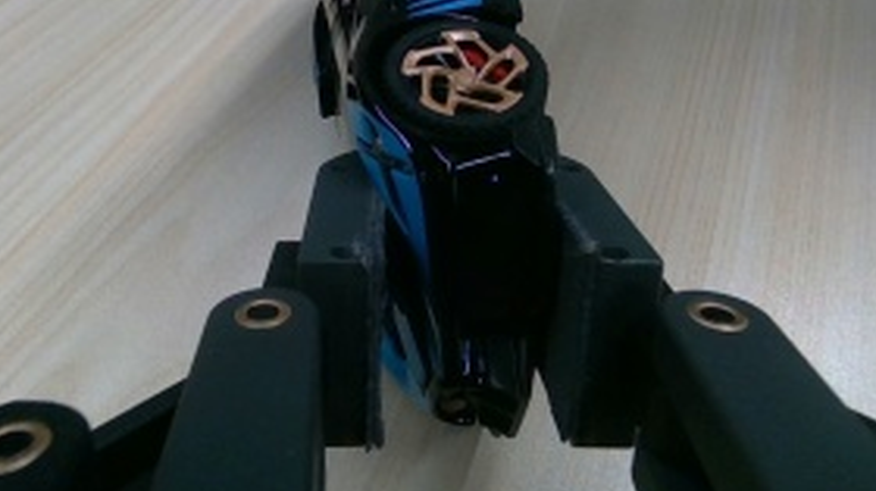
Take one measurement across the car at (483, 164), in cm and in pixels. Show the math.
Physical size ≈ 2.4 cm
Edge pixels: (370, 176), (554, 157)
Size in the image = √((554 - 370)² + (176 - 157)²) = 185 px
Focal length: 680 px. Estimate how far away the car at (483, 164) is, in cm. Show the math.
Distance from the camera = focal length × physical size / size in the image = 680 × 2.4 / 185 = 8.8 cm
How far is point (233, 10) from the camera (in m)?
0.210
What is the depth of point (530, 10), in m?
0.203
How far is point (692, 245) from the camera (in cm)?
14.6
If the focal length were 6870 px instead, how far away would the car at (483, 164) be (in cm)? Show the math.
Distance from the camera = focal length × physical size / size in the image = 6870 × 2.4 / 185 = 89.1 cm
